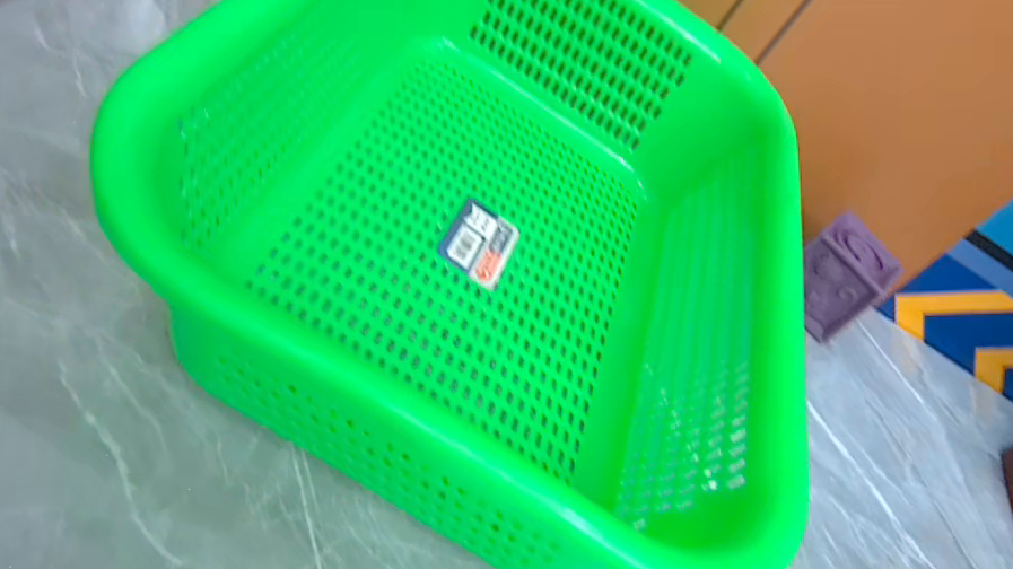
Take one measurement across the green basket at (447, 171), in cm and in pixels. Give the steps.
Physical span ≈ 26.0 cm
Edges: (181, 31), (805, 411)
Span in the image = √((805 - 181)² + (411 - 31)²) = 731 px
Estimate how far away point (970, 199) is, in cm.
54.9
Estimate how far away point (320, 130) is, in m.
0.395
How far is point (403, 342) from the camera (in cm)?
34.6
